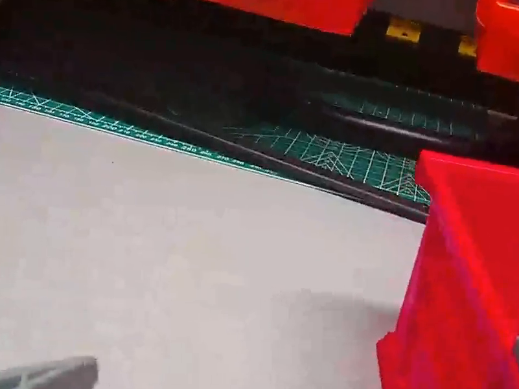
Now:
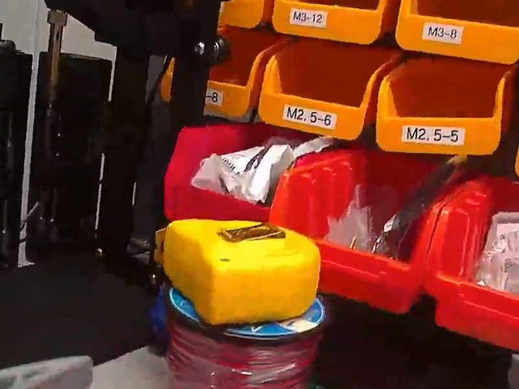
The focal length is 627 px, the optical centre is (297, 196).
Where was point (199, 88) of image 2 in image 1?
out of view
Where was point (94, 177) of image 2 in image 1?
out of view
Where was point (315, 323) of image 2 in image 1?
out of view
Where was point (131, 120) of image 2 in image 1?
out of view
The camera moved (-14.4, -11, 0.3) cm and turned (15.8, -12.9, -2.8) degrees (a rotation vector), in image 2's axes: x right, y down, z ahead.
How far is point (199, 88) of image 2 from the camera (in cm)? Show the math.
Same point in image 1: out of view, so can't triangulate
Estimated depth: about 48.0 cm
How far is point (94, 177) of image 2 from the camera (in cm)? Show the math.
Same point in image 1: out of view, so can't triangulate
Estimated depth: about 55.9 cm
